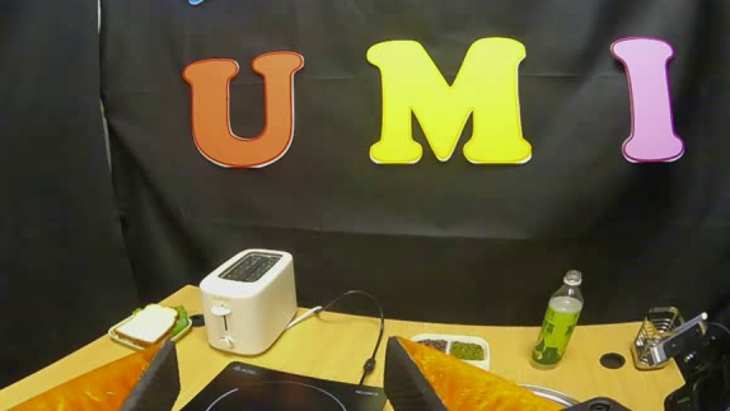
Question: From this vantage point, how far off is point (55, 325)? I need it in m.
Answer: Estimated at 0.821 m.

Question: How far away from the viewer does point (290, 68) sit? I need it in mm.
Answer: 856 mm.

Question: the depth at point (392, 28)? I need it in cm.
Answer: 79.2 cm from the camera.

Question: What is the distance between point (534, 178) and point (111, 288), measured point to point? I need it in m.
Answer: About 1.141 m apart.

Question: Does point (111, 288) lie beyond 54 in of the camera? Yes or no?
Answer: No.

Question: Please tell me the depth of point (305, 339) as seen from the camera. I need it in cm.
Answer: About 74.3 cm from the camera.

